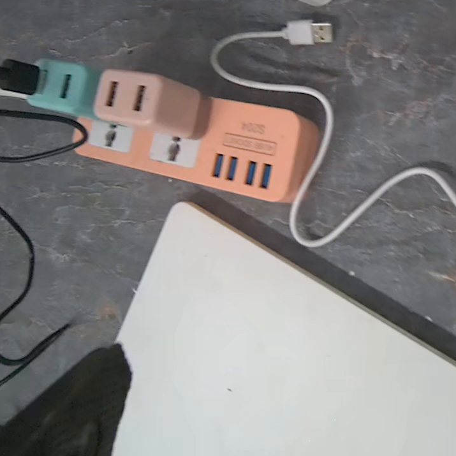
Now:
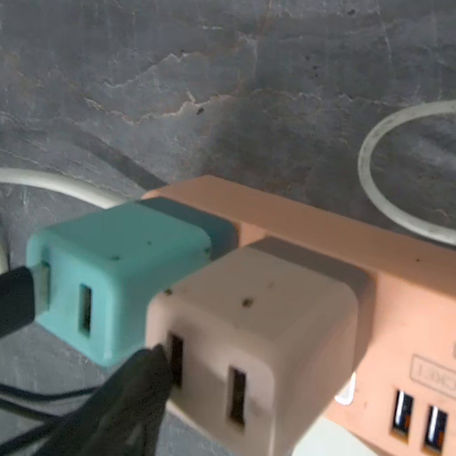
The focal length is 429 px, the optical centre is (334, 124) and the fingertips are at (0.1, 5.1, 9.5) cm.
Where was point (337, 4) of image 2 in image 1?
out of view
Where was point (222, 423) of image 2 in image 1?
[127, 109]
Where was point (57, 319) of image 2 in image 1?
[45, 96]
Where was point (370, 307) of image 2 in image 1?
[207, 112]
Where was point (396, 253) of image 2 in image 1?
[222, 90]
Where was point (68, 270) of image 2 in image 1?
[57, 70]
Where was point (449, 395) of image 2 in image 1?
[239, 148]
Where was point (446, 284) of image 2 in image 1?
[242, 97]
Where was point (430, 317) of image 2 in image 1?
[234, 113]
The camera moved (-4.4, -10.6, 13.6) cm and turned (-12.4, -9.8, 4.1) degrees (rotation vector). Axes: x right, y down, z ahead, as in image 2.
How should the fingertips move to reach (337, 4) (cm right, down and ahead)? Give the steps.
Match in image 1: out of view, so can't triangulate
Depth ≈ 15.6 cm
Right of the camera ≈ 0.1 cm
Down from the camera ≈ -4.1 cm
From the fingertips = (right, down, depth) - fingertips = (0.1, -4.1, 15.6) - (0.1, 5.1, 9.5) = (0.0, -9.2, 6.1) cm
Would closing now pinch that exact spot? no
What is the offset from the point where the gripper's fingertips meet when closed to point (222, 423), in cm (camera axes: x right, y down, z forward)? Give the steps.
Match in image 1: (127, 109)
Lens distortion: small
Corrected for the turn = (127, 109) rotated by (12.4, 9.8, -4.1) degrees = (204, 30)
Shift in y = 30 - 423 = -393 px
Pixels from centre = 30 - 124 = -94 px
Depth = (focal length × move down - pixels from centre × move ahead) / shift = (429 × (-10.6) - (-94) × 13.6) / (-393) = (-4547.4 - (-1278.4)) / (-393) = -3269 / (-393) = 8.3 cm
Right of the camera ≈ -2.2 cm
Down from the camera ≈ 5.4 cm
From the fingertips = (right, down, depth) - fingertips = (-2.2, 5.4, 8.3) - (0.1, 5.1, 9.5) = (-2.3, 0.3, -1.2) cm
Would closing now pinch that exact spot? maybe
